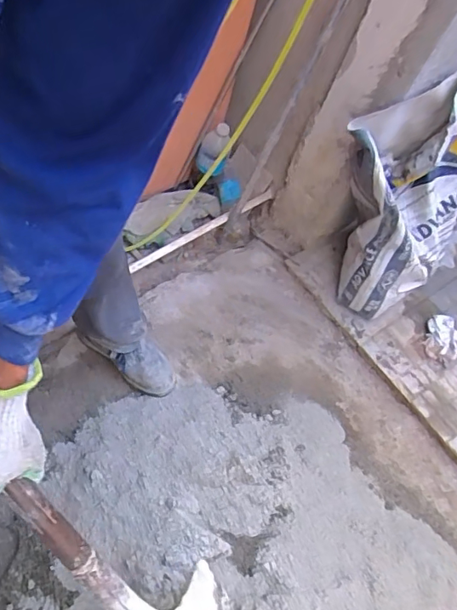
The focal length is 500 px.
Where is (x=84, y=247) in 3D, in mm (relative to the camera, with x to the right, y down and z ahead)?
(-115, -44, 391)

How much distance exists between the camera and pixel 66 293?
0.40 metres

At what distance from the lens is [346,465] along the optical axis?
1.13 m

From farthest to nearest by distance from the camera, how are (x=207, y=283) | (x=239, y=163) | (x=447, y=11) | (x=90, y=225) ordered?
(x=239, y=163)
(x=207, y=283)
(x=447, y=11)
(x=90, y=225)

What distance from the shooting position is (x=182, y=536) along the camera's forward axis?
2.709ft

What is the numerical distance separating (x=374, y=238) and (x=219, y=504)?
0.67 meters

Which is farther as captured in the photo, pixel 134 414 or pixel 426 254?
pixel 426 254

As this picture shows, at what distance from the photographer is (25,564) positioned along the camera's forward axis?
0.86 meters

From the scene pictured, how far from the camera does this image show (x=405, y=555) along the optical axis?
1.01 m

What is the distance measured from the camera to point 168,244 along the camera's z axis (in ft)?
4.36

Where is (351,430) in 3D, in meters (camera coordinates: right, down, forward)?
(0.288, 0.303, 1.200)

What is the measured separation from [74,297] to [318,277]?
1038mm

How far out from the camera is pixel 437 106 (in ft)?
3.84

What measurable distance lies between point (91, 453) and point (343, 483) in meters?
0.55

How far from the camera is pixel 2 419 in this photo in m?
0.41

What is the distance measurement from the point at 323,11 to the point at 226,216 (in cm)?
50.3

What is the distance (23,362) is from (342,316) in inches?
41.48

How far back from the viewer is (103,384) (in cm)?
111.7

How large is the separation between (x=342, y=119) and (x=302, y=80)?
0.12m

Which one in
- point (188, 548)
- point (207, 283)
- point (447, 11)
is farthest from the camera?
point (207, 283)

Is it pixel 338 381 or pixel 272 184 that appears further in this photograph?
pixel 272 184

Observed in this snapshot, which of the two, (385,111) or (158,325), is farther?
(158,325)

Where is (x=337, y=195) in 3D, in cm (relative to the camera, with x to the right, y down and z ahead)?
(25.0, -25.3, 125.4)
